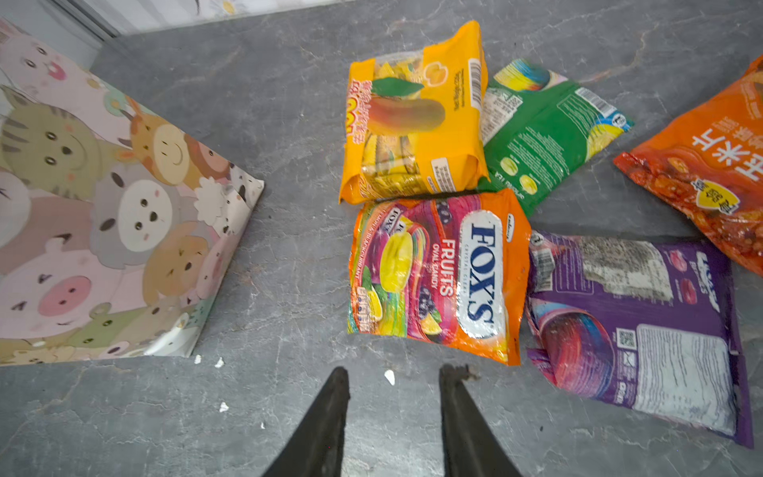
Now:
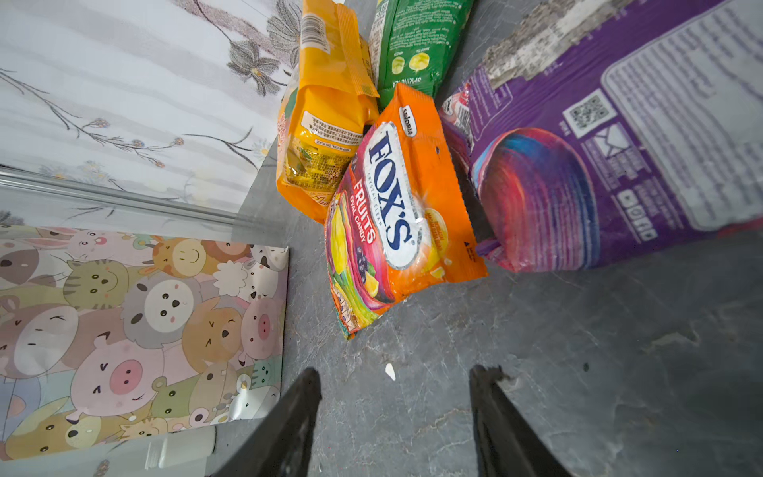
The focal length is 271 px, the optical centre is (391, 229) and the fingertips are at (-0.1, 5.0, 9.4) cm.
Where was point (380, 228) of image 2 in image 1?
[462, 295]
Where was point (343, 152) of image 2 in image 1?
[432, 191]
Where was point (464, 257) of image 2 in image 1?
[513, 350]
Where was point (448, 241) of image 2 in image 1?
[510, 336]
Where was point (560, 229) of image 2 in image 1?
[590, 382]
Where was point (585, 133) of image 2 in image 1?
[621, 347]
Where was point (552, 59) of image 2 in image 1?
[620, 292]
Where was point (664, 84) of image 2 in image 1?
[655, 350]
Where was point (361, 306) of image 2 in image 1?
[399, 327]
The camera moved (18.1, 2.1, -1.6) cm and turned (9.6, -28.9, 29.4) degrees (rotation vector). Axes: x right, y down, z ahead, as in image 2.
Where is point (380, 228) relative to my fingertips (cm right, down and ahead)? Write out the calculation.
In image 1: (462, 295)
Lens distortion: small
With the camera's turn undone = (462, 295) rotated by (-9.6, 28.9, -29.4) degrees = (707, 271)
Parallax in x = 707 - 380 = 327 px
Pixels from centre = 707 - 391 = 316 px
Depth = (focal length * move right - pixels from centre * move ahead) / parallax = (271 * 18.1 - 316 * (-1.6)) / 327 = (4905.1 - (-505.6)) / 327 = 5410.7 / 327 = 16.5 cm
Right of the camera = (x - centre x) * depth / focal length = (380 - 391) * 16.5 / 271 = -0.7 cm
Down from the camera = (y - centre y) * depth / focal length = (228 - 229) * 16.5 / 271 = -0.1 cm
From the fingertips = (right, down, depth) - fingertips = (-0.7, -0.1, 16.5) - (-0.1, 5.0, 9.4) = (-0.6, -5.1, 7.1) cm
Would the fingertips close on that exact spot? no
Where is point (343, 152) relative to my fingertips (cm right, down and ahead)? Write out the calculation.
In image 1: (432, 191)
Lens distortion: small
With the camera's turn undone = (432, 191) rotated by (-9.6, 28.9, -29.4) degrees = (570, 175)
Parallax in x = 570 - 343 = 227 px
Pixels from centre = 570 - 391 = 179 px
Depth = (focal length * move right - pixels from centre * move ahead) / parallax = (271 * 18.1 - 179 * (-1.6)) / 227 = (4905.1 - (-286.4)) / 227 = 5191.5 / 227 = 22.9 cm
Right of the camera: about -4.1 cm
Down from the camera: about -6.1 cm
From the fingertips = (right, down, depth) - fingertips = (-4.1, -6.1, 22.9) - (-0.1, 5.0, 9.4) = (-4.0, -11.1, 13.5) cm
Would the fingertips close on that exact spot? no
